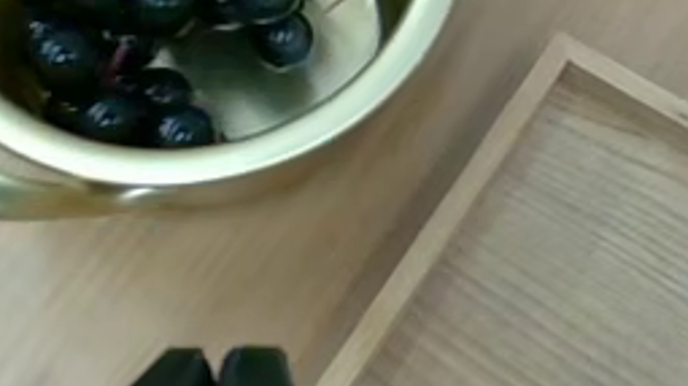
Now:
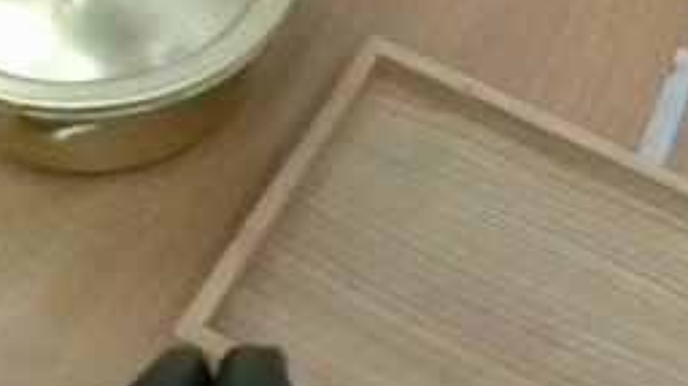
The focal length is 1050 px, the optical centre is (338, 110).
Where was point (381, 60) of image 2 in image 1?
[569, 69]
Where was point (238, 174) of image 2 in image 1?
[372, 211]
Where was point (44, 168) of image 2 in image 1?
hidden
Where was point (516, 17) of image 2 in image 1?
out of view
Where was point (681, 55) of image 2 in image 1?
out of view
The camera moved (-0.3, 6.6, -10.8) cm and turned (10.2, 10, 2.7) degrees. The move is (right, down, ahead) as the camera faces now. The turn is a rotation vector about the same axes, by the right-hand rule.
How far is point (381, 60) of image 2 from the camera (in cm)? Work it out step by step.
Same point in image 1: (569, 69)
Lens distortion: small
Corrected for the turn = (569, 69) rotated by (-10.2, -10, -2.7) degrees = (385, 250)
Parallax in y = 250 - 60 = 190 px
Pixels from centre = 250 - 110 = 140 px
Depth = (focal length * move down - pixels from centre * move ahead) / parallax = (1050 * 6.6 - 140 * (-10.8)) / 190 = (6930 - (-1512)) / 190 = 8442 / 190 = 44.4 cm
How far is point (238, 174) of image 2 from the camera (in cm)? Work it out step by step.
Same point in image 1: (372, 211)
Lens distortion: small
Corrected for the turn = (372, 211) rotated by (-10.2, -10, -2.7) degrees = (195, 410)
Parallax in y = 410 - 174 = 236 px
Pixels from centre = 410 - 110 = 300 px
Depth = (focal length * move down - pixels from centre * move ahead) / parallax = (1050 * 6.6 - 300 * (-10.8)) / 236 = (6930 - (-3240)) / 236 = 10170 / 236 = 43.1 cm
